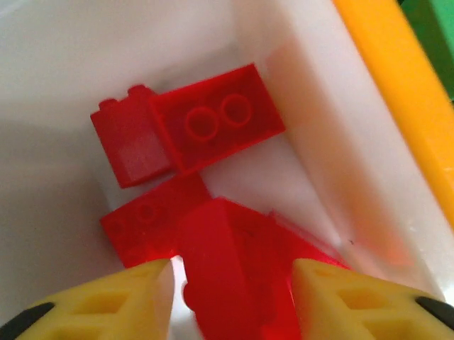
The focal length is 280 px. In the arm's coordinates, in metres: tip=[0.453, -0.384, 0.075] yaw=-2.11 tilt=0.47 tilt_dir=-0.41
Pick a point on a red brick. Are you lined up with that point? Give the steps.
Red brick: at (234, 305)
Spot straight below the gripper: (234, 271)
Error right in the picture ≈ 0.001 m
Error up in the picture ≈ -0.005 m
Picture right, in the arm's axes = (cos(yaw), sin(yaw)) = (cos(-2.11), sin(-2.11)) = (-0.513, -0.858)
Picture up, in the arm's axes = (-sin(yaw), cos(yaw)) = (0.858, -0.513)
Move = error right * picture right + error up * picture up = 0.001 * (-0.513, -0.858) + (-0.005) * (0.858, -0.513) = (-0.005, 0.002) m
New position = tip + move = (0.453, -0.384) + (-0.005, 0.002) = (0.448, -0.382) m
Length of the move = sqrt((-0.005)^2 + 0.002^2) = 0.005 m
Lined up (within 0.02 m)? 0.005 < 0.02, so yes
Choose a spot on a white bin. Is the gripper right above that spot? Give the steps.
White bin: at (312, 120)
Spot straight below the gripper: (234, 271)
Error right in the picture ≈ 0.025 m
Error up in the picture ≈ 0.049 m
Picture right, in the arm's axes = (cos(yaw), sin(yaw)) = (cos(-2.11), sin(-2.11)) = (-0.513, -0.858)
Picture up, in the arm's axes = (-sin(yaw), cos(yaw)) = (0.858, -0.513)
Move = error right * picture right + error up * picture up = 0.025 * (-0.513, -0.858) + 0.049 * (0.858, -0.513) = (0.029, -0.047) m
New position = tip + move = (0.453, -0.384) + (0.029, -0.047) = (0.482, -0.431) m
Length of the move = sqrt(0.029^2 + (-0.047)^2) = 0.055 m
Lined up (within 0.02 m)? 0.055 >= 0.02, so no
